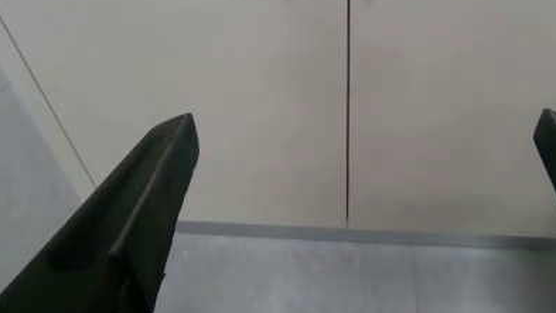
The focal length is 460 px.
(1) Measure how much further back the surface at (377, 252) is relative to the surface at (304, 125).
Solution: 20.6 cm.
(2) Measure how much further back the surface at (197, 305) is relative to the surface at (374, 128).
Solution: 20.5 cm.
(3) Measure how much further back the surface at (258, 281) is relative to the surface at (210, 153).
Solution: 14.1 cm.
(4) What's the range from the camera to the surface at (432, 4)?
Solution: 44.5 cm.
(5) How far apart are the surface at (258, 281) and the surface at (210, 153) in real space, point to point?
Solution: 26.4 cm.
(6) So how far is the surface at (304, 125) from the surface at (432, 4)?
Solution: 21.8 cm.
